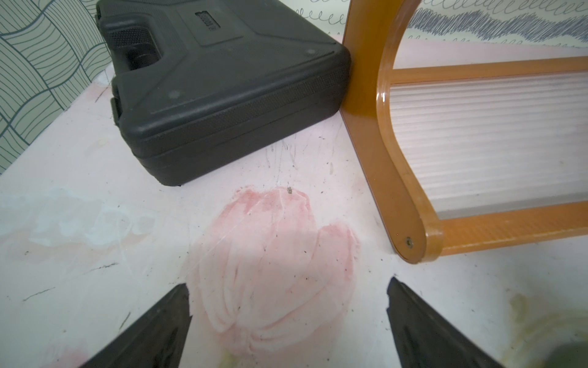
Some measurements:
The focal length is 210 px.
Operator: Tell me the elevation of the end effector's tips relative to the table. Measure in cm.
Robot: 4.3cm
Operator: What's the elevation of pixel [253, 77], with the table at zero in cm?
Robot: 6.1cm
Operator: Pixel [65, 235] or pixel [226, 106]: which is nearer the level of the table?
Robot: pixel [65, 235]
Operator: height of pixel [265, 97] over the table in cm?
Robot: 5.2cm
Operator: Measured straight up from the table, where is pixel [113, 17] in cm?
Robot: 6.1cm
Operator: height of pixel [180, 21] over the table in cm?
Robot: 6.2cm
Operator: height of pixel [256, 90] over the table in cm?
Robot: 5.7cm
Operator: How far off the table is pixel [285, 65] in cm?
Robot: 6.1cm
